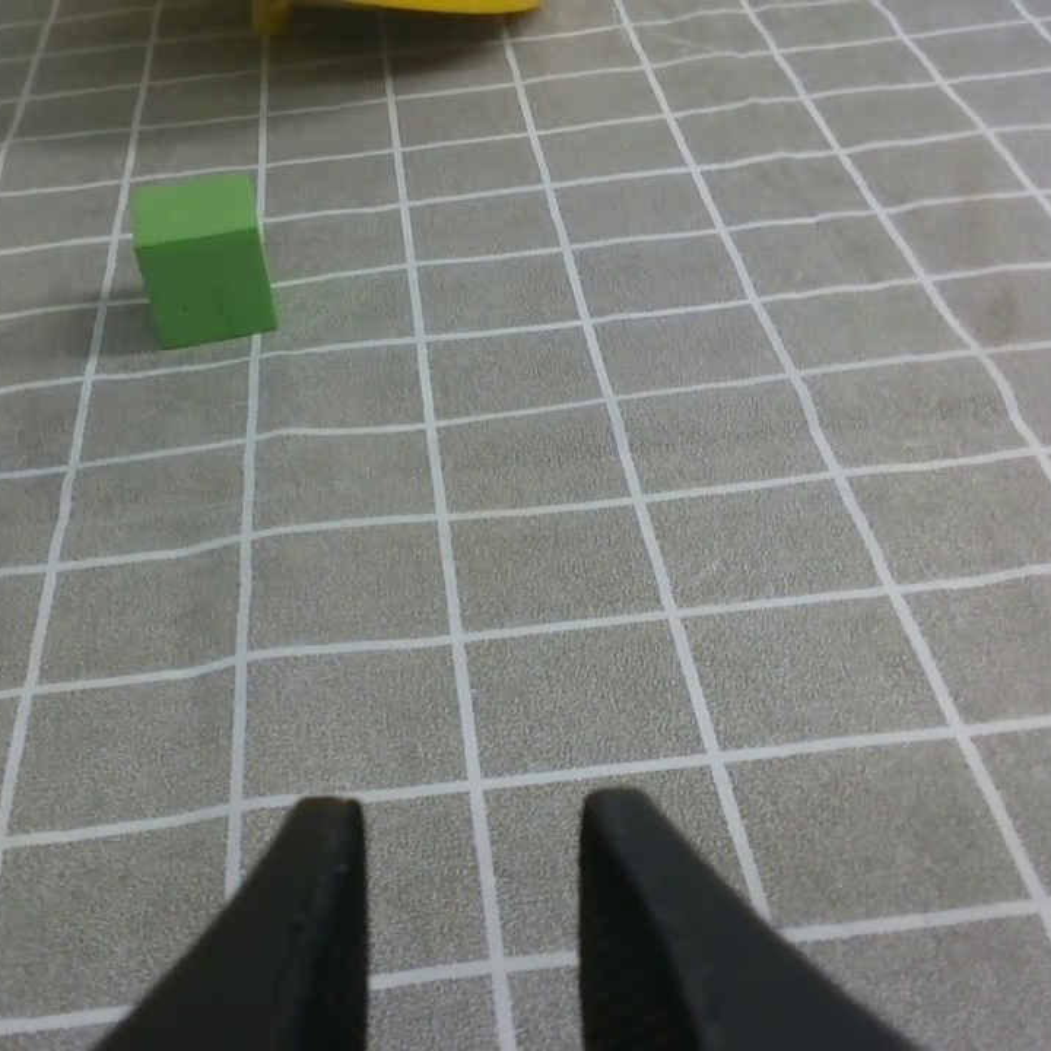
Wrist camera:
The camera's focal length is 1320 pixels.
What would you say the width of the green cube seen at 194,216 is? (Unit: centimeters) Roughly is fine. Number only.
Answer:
4
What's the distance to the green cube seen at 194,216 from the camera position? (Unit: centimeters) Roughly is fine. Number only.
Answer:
39
